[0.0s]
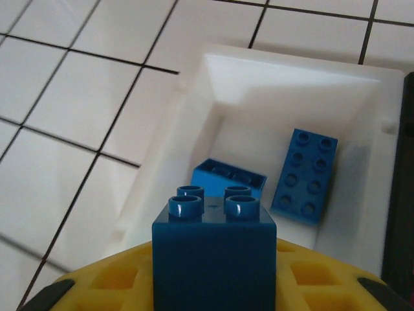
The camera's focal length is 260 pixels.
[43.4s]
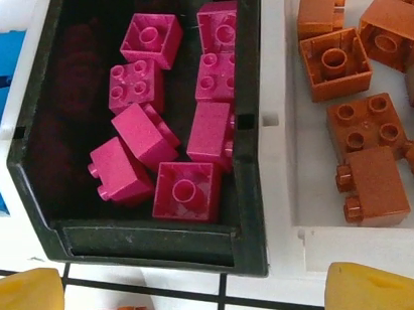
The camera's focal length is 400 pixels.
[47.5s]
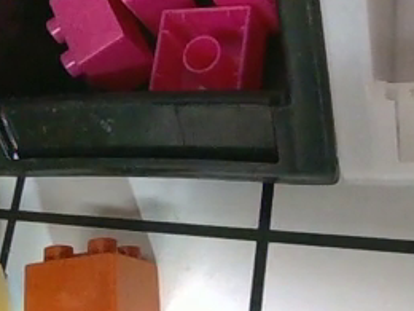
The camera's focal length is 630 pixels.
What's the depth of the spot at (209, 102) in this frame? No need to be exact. 7 inches.
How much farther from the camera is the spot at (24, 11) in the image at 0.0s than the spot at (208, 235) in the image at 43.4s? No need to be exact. 6 inches.
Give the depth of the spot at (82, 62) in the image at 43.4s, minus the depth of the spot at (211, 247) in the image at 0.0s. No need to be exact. 7 inches.
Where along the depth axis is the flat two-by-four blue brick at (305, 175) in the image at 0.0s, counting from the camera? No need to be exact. 7 inches.
